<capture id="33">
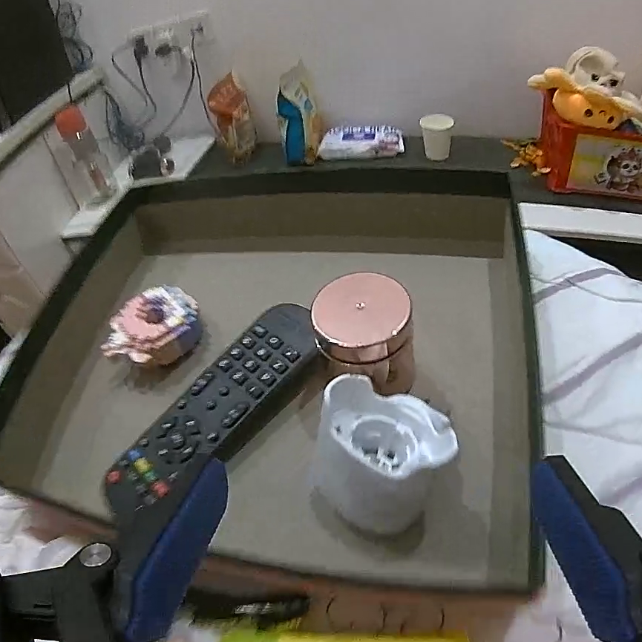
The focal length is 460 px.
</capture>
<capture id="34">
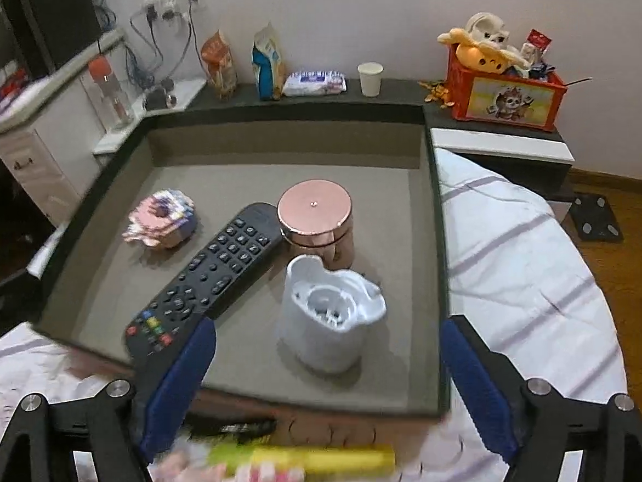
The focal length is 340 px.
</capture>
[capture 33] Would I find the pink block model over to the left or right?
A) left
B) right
A
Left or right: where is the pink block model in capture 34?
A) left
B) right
A
